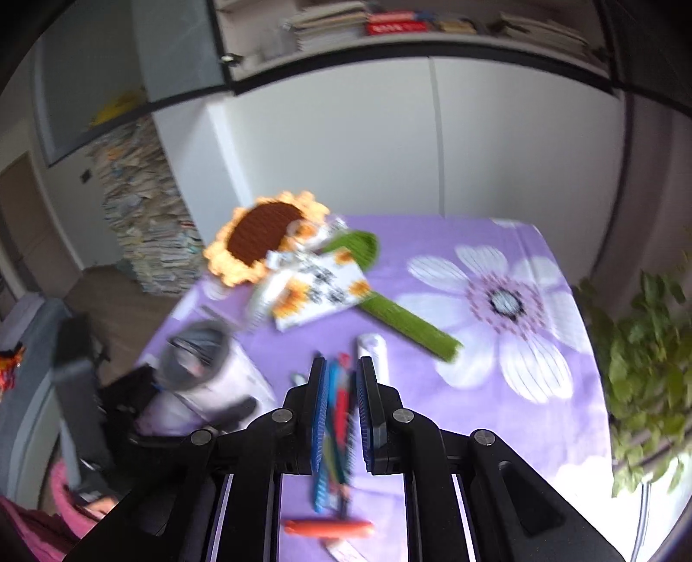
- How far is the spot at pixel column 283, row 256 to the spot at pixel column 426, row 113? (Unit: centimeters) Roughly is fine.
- 46 centimeters
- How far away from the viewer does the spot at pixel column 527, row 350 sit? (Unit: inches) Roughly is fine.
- 9 inches
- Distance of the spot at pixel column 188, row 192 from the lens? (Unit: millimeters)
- 689 millimeters
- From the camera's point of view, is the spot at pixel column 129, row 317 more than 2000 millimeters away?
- no
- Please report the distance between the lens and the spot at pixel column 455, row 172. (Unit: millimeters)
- 547 millimeters
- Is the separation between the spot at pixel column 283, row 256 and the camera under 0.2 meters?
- no
